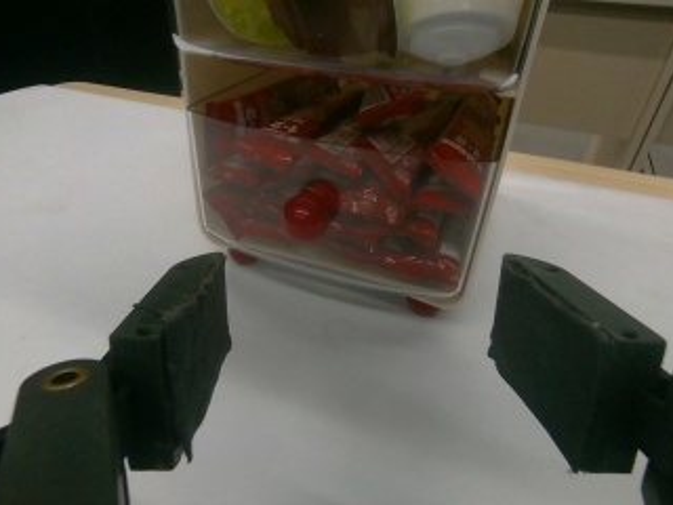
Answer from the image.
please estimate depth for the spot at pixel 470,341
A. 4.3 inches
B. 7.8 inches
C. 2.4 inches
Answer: B.
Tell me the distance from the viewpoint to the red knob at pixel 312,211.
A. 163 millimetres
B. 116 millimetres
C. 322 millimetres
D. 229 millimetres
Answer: A.
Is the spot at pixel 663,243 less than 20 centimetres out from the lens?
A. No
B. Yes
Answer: A.
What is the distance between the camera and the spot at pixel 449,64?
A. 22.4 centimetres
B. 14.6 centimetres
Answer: B.
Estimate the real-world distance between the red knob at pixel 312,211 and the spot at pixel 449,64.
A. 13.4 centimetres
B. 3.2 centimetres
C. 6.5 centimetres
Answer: C.
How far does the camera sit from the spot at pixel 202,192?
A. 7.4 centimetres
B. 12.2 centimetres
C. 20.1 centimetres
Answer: C.
